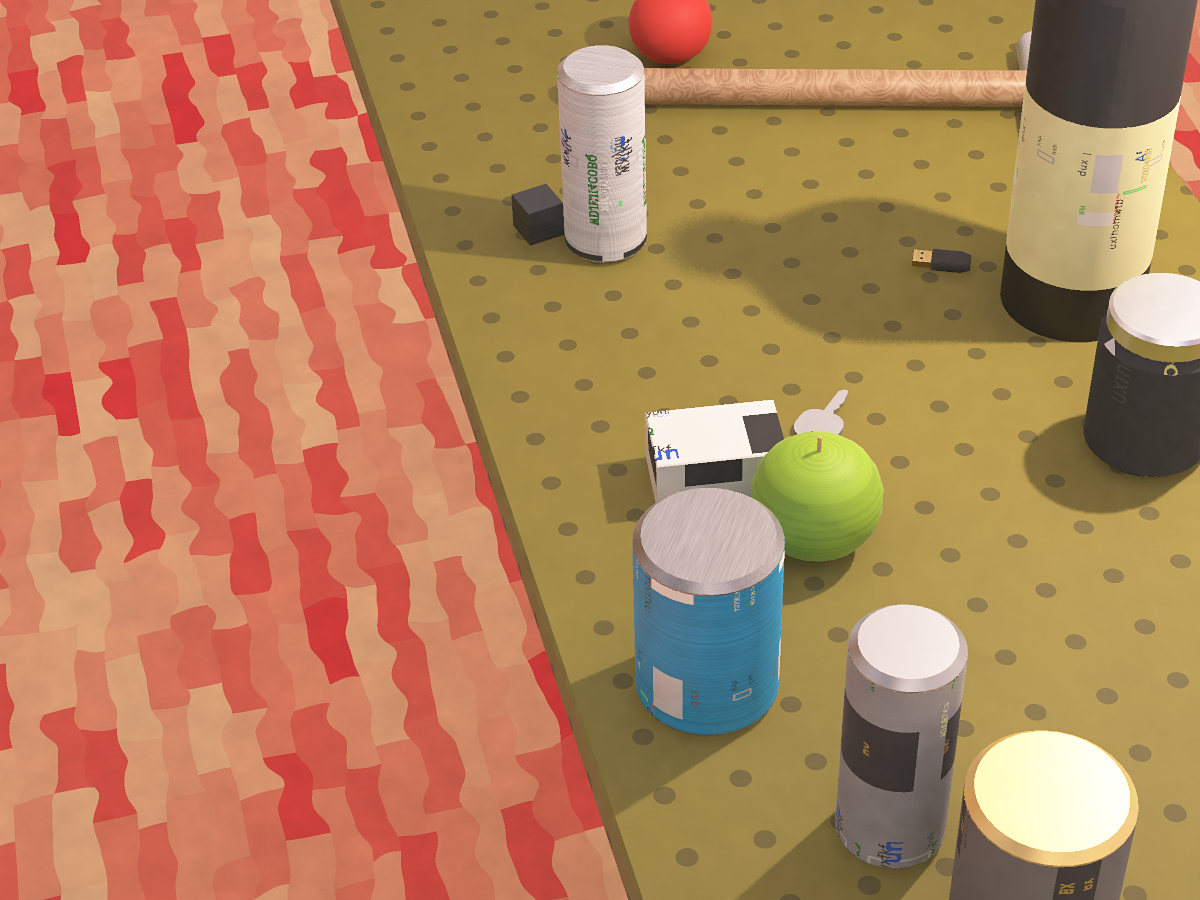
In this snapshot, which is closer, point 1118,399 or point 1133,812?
point 1133,812

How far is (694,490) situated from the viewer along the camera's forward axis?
1088 millimetres

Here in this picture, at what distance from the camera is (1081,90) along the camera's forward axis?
4.012 feet

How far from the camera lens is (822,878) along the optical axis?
1.05 metres

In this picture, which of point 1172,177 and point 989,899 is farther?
point 1172,177

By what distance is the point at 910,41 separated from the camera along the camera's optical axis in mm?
1595

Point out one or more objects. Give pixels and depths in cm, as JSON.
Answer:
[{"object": "USB stick", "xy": [942, 260], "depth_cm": 138.8}, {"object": "key", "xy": [823, 417], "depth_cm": 128.7}]

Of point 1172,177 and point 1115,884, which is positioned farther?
point 1172,177

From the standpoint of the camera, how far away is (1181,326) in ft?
3.90

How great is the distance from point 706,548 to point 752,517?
3.1 cm

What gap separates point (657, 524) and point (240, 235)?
6.074 feet

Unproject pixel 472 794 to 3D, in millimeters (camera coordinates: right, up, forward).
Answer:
(-124, -335, 2139)

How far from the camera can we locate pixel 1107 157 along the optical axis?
1.25 meters

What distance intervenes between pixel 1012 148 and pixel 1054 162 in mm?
234

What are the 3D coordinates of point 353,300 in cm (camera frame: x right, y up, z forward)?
(-30.5, 18.5, 272.2)

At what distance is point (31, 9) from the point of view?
3262 mm

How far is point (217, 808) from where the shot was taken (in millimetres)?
2134

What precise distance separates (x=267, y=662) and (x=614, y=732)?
1.21 meters
